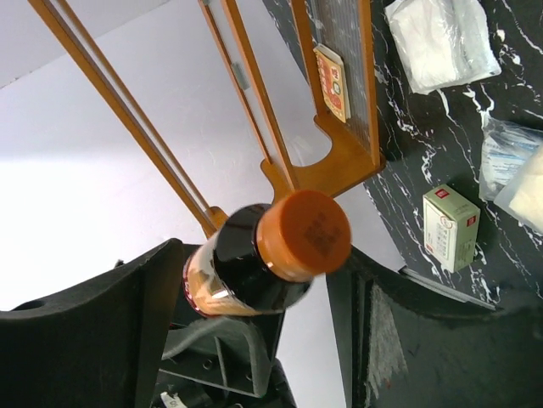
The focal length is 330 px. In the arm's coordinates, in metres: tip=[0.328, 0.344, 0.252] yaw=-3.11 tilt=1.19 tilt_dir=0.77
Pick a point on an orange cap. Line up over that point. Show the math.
Orange cap: at (304, 231)
Where the gripper would land: (253, 244)
Offset right in the image ≈ 0.000 m
Offset up in the image ≈ 0.046 m
Image right, in the arm's axes = (cos(yaw), sin(yaw)) = (cos(-3.11), sin(-3.11)) = (-1.000, -0.032)
Image up, in the arm's axes = (-sin(yaw), cos(yaw)) = (0.032, -1.000)
Move = offset right * image right + offset up * image up = 0.000 * (-1.000, -0.032) + 0.046 * (0.032, -1.000) = (0.001, -0.046) m
Goal = tip + move = (0.328, 0.344) + (0.001, -0.046) = (0.329, 0.298) m
Distance to move = sqrt(0.001^2 + (-0.046)^2) = 0.046 m
Lined up before the move (within 0.02 m)? 0.046 >= 0.02, so no
